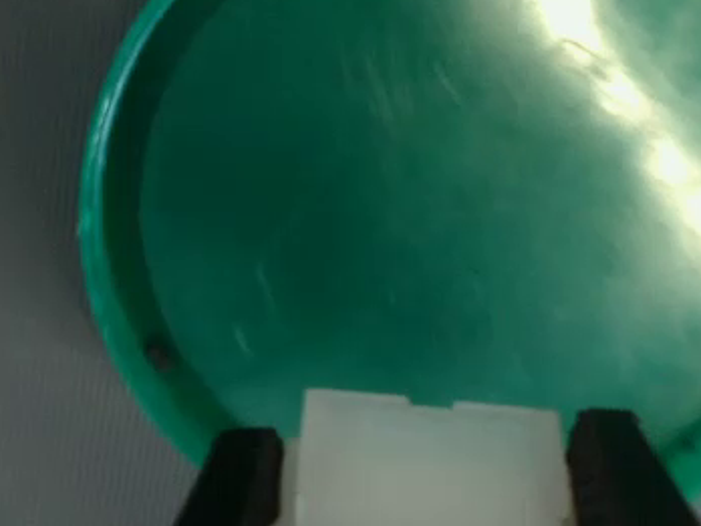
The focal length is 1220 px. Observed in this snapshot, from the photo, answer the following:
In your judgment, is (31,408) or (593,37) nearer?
(593,37)

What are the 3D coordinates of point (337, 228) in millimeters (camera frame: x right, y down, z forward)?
(-2, -4, 142)

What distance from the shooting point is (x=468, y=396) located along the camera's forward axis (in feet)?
0.495

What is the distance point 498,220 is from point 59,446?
0.203 ft

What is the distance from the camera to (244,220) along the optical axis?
14.2cm

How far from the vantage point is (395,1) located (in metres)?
0.131

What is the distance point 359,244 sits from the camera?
0.469 ft

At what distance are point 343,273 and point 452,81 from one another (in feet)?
0.086

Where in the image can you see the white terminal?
(426, 522)

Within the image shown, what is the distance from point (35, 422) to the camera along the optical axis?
6.09 inches

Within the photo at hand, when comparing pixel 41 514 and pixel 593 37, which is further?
pixel 41 514

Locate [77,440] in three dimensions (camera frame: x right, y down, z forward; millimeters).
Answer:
(-34, 22, 156)

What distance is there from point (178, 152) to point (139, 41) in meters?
0.014

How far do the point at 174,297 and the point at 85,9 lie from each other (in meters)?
0.035

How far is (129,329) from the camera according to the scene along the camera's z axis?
14.6 centimetres

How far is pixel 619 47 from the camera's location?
13.3cm

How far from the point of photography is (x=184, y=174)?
0.460 ft
